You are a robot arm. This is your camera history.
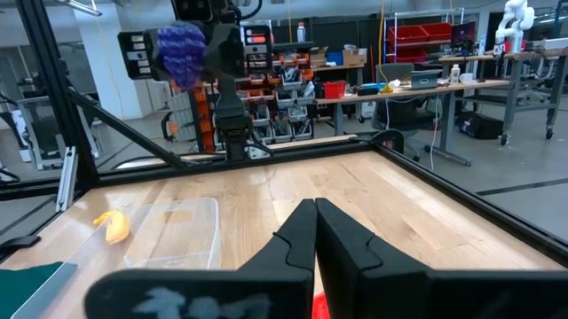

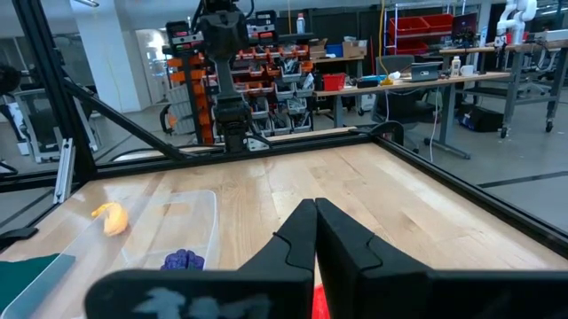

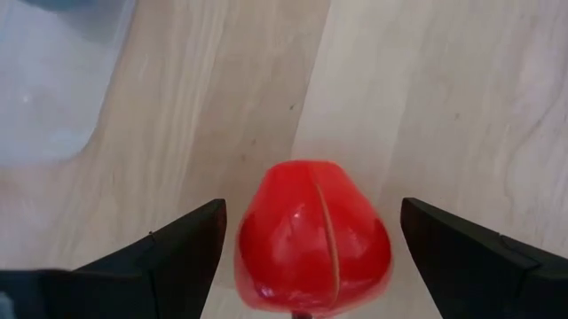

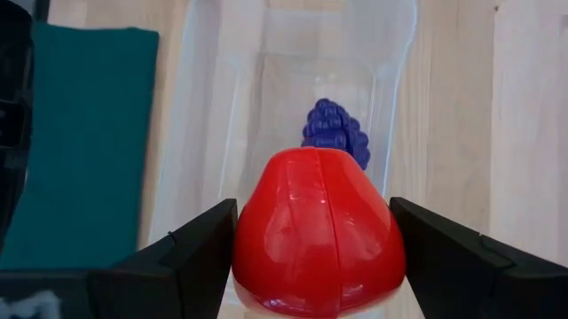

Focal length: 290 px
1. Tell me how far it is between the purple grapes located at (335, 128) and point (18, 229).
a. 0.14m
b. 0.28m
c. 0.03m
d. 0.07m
b
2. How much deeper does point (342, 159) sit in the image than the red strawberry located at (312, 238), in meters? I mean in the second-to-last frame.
0.05m.
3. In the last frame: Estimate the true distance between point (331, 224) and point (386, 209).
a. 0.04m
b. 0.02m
b
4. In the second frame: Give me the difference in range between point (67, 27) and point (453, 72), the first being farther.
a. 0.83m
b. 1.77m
b
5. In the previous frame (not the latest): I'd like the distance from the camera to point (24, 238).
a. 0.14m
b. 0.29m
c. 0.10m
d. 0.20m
a
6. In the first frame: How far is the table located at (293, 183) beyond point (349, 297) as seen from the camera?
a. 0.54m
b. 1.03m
a
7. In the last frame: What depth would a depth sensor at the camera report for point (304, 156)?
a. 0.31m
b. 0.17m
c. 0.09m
c
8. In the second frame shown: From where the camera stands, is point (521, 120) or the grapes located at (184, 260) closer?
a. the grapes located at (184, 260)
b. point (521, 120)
a
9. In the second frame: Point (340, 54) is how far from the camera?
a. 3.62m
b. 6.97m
a
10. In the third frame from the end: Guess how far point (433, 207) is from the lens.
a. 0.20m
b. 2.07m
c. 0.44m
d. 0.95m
c
